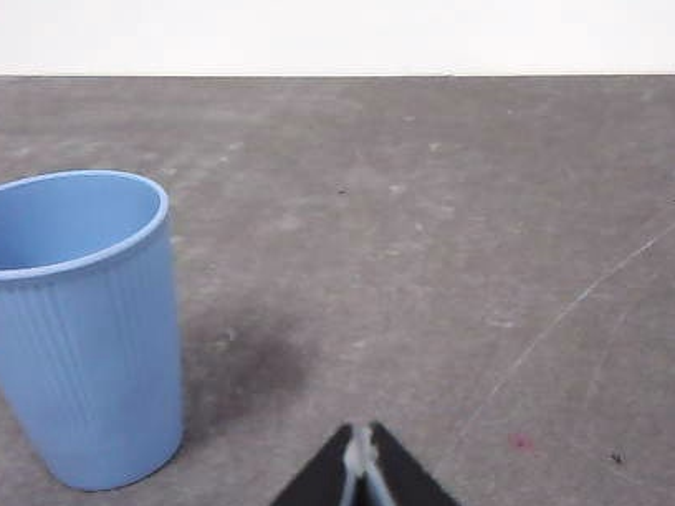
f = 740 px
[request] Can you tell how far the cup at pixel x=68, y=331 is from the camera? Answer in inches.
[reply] Roughly 9.7 inches from the viewpoint.
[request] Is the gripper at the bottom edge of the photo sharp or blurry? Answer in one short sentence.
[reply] The gripper at the bottom edge looks blurry.
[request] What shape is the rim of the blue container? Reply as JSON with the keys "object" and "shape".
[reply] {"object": "rim of the blue container", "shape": "round"}
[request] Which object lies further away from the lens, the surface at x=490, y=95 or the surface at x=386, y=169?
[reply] The surface at x=490, y=95 is the more distant one.
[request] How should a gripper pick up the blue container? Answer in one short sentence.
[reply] Put one finger inside and one outside the wall at the top edge, then close gently and lift straight up.
